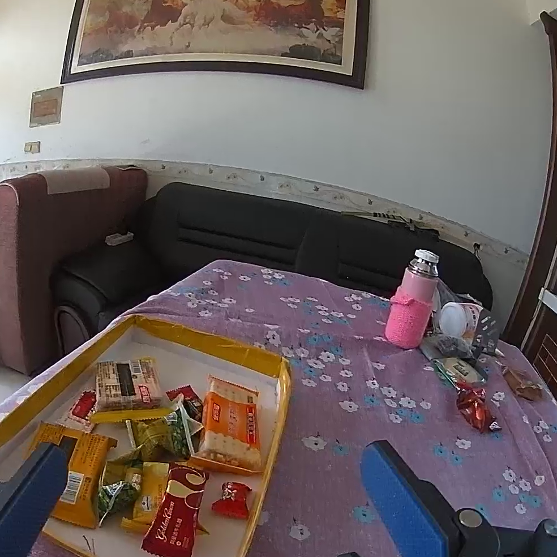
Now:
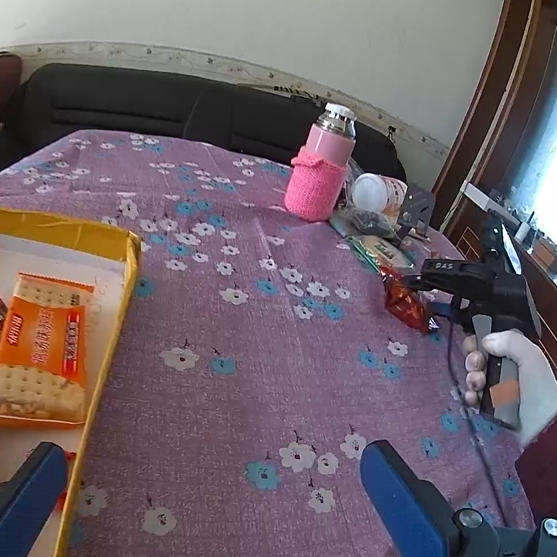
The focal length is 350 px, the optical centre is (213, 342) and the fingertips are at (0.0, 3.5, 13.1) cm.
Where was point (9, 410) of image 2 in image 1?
[215, 458]
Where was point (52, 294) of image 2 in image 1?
[235, 393]
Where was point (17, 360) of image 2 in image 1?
[219, 430]
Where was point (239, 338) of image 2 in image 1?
[352, 433]
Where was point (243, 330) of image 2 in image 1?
[354, 428]
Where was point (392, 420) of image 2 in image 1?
[454, 492]
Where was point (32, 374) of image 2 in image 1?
[229, 439]
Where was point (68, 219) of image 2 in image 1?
[238, 343]
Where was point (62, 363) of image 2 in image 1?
[246, 436]
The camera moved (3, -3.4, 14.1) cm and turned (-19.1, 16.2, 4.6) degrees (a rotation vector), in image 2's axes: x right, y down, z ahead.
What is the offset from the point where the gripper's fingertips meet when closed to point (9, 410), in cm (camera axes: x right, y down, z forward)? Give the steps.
In image 1: (215, 458)
Lens distortion: too large to triangulate
Depth by eye ≈ 16.6 cm
Right of the camera ≈ -11.1 cm
Down from the camera ≈ 3.7 cm
Offset = (right, down, depth) - fingertips = (-11.1, 3.7, 16.6) - (0.0, 3.5, 13.1) = (-11.1, 0.2, 3.5) cm
Between the fingers? no
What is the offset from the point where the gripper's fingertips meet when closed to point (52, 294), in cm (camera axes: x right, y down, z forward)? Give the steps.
In image 1: (235, 393)
Lens distortion: too large to triangulate
Depth by eye ≈ 23.1 cm
Right of the camera ≈ -11.5 cm
Down from the camera ≈ -3.5 cm
Offset = (right, down, depth) - fingertips = (-11.5, -3.5, 23.1) - (0.0, 3.5, 13.1) = (-11.5, -7.0, 10.0) cm
Between the fingers? no
